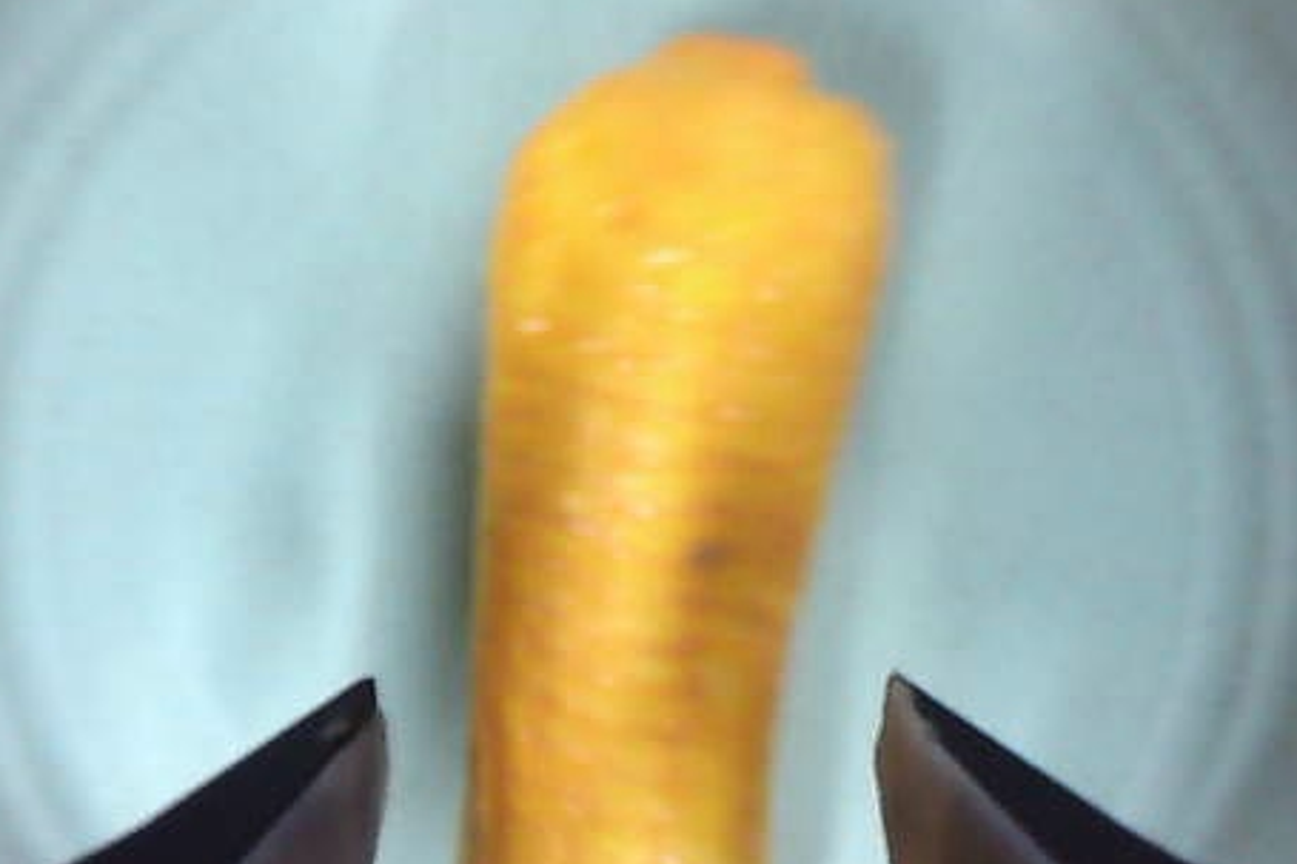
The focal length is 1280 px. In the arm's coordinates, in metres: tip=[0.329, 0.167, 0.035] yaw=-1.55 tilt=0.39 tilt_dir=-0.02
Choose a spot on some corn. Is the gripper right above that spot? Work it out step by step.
Corn: at (654, 611)
Spot straight below the gripper: (634, 712)
Offset right in the picture ≈ 0.001 m
Offset up in the picture ≈ 0.012 m
Picture right, in the arm's axes = (cos(yaw), sin(yaw)) = (cos(-1.55), sin(-1.55)) = (0.021, -1.000)
Picture up, in the arm's axes = (-sin(yaw), cos(yaw)) = (1.000, 0.021)
Move = offset right * picture right + offset up * picture up = 0.001 * (0.021, -1.000) + 0.012 * (1.000, 0.021) = (0.012, -0.001) m
Goal = tip + move = (0.329, 0.167) + (0.012, -0.001) = (0.341, 0.166) m
Length of the move = sqrt(0.012^2 + (-0.001)^2) = 0.012 m
Lined up (within 0.02 m)? 0.012 < 0.02, so yes
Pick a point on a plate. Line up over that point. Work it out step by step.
Plate: at (44, 355)
Spot straight below the gripper: (634, 712)
Offset right in the picture ≈ -0.068 m
Offset up in the picture ≈ 0.038 m
Picture right, in the arm's axes = (cos(yaw), sin(yaw)) = (cos(-1.55), sin(-1.55)) = (0.021, -1.000)
Picture up, in the arm's axes = (-sin(yaw), cos(yaw)) = (1.000, 0.021)
Move = offset right * picture right + offset up * picture up = -0.068 * (0.021, -1.000) + 0.038 * (1.000, 0.021) = (0.037, 0.069) m
Goal = tip + move = (0.329, 0.167) + (0.037, 0.069) = (0.366, 0.236) m
Length of the move = sqrt(0.037^2 + 0.069^2) = 0.078 m
Lined up before moving (within 0.02 m)? 0.078 >= 0.02, so no
